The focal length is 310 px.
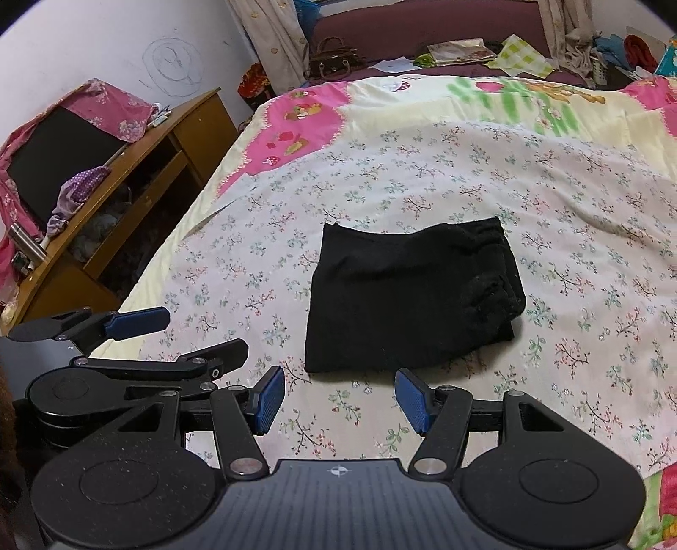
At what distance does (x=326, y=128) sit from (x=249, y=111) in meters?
1.70

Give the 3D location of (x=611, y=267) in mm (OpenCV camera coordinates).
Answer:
(413, -42, 346)

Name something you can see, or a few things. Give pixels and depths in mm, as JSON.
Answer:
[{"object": "wooden desk", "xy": [126, 169], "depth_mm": 856}]

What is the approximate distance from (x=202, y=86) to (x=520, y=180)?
2068 mm

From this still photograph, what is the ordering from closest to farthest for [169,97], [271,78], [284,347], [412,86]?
1. [284,347]
2. [412,86]
3. [169,97]
4. [271,78]

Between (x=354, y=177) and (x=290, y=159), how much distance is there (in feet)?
0.92

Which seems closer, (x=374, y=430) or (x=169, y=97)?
(x=374, y=430)

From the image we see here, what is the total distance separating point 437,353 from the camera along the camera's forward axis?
0.35 m

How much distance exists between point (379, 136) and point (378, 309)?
496mm

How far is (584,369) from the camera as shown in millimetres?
292

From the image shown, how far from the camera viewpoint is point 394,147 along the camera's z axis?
0.65 meters

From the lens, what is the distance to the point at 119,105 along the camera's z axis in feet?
3.32

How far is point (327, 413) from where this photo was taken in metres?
0.37

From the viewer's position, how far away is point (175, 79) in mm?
1409

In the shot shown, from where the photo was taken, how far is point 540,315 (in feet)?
1.14

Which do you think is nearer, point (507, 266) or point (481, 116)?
point (507, 266)

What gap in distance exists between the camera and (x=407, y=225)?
497 millimetres

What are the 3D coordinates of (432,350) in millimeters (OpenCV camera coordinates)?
(106, 65, 353)
